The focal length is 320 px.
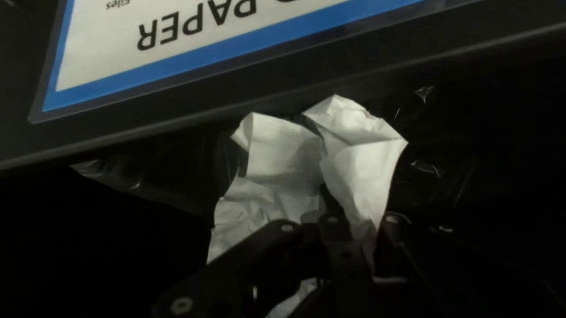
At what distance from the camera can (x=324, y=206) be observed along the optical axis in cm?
14.8

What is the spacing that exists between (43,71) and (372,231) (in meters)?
0.22

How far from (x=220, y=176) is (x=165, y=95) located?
269 mm

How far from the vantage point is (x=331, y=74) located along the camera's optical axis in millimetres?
138

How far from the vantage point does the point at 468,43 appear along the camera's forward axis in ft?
0.41

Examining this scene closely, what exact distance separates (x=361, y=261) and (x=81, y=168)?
0.780 ft

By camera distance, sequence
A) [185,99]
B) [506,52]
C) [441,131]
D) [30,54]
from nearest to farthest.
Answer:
1. [506,52]
2. [185,99]
3. [30,54]
4. [441,131]

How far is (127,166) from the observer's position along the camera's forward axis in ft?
0.92

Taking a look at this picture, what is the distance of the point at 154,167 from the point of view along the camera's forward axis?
0.31 meters

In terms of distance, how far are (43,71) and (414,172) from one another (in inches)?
17.50

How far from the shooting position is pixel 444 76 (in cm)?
13.1

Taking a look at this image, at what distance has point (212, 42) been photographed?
16.3 cm

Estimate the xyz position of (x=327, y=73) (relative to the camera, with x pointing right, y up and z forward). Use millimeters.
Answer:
(19, 37, 139)

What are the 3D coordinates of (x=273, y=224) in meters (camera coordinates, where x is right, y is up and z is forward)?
(-0.004, -0.024, 0.122)

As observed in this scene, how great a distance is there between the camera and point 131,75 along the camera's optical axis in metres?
0.17

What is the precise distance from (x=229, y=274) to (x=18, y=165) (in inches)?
6.66

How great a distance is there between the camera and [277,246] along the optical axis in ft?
0.36

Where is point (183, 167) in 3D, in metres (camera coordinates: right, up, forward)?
(-0.110, -0.007, 0.353)

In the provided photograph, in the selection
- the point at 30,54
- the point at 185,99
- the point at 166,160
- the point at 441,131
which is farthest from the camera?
the point at 441,131

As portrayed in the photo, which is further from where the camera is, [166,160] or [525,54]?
[166,160]

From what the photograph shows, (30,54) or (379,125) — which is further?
(30,54)

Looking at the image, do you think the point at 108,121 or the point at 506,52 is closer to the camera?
the point at 506,52

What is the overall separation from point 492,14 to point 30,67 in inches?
10.10
